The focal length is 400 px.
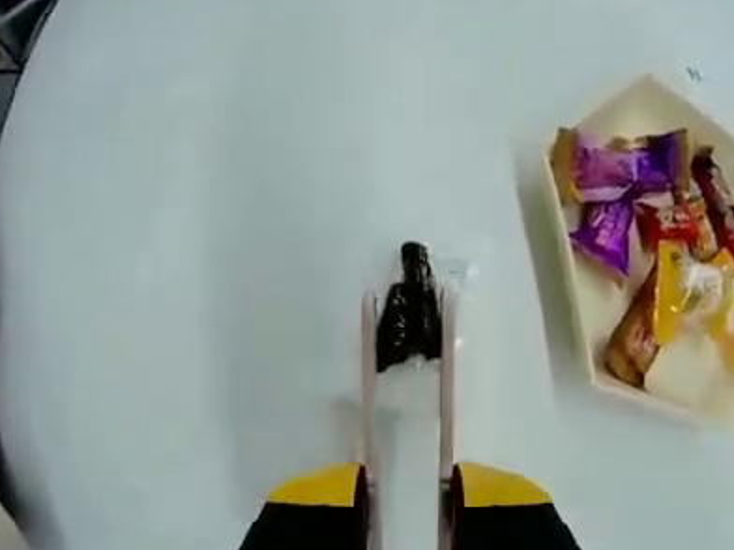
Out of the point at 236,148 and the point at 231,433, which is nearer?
the point at 231,433

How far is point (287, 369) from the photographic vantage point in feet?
0.598

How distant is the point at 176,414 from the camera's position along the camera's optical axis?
17.8cm

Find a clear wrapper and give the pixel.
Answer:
[409,309]

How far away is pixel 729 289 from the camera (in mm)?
151

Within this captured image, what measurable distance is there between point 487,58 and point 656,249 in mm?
154

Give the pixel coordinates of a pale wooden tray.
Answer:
(691, 375)

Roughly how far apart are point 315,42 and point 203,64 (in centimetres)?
7.4

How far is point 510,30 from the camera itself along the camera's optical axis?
0.218 meters

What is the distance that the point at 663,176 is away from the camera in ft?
0.494

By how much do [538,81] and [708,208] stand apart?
14.1 cm

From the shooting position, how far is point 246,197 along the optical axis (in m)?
0.197

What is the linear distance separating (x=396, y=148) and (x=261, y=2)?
0.156 meters

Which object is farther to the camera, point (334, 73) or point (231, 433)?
point (334, 73)

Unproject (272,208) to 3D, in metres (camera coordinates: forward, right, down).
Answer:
(0.196, -0.048, -0.034)

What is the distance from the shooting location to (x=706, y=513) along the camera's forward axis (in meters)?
0.160

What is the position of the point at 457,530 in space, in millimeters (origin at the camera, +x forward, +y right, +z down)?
(68, 17, 53)

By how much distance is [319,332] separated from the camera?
0.608ft

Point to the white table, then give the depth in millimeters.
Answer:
(218, 156), 201 millimeters
